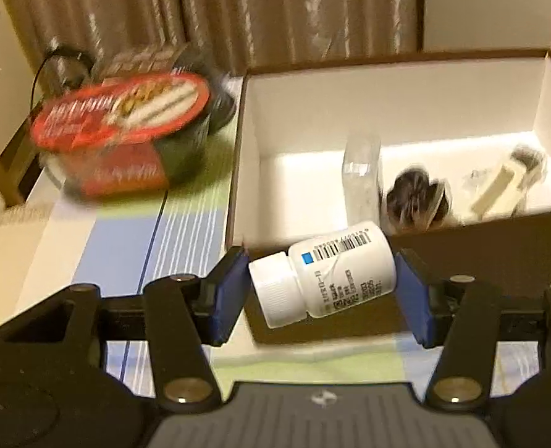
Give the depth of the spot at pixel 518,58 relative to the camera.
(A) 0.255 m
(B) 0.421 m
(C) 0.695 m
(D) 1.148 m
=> (B) 0.421 m
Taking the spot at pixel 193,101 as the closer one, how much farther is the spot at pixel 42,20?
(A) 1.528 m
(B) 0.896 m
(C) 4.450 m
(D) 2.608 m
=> (B) 0.896 m
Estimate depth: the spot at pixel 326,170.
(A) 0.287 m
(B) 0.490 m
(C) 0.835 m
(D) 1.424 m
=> (B) 0.490 m
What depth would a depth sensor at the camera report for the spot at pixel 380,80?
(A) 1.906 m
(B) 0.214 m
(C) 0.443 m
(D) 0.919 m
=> (C) 0.443 m
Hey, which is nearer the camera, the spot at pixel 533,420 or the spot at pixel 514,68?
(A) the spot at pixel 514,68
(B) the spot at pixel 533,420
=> (B) the spot at pixel 533,420
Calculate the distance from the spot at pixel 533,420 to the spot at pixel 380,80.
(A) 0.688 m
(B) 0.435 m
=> (B) 0.435 m
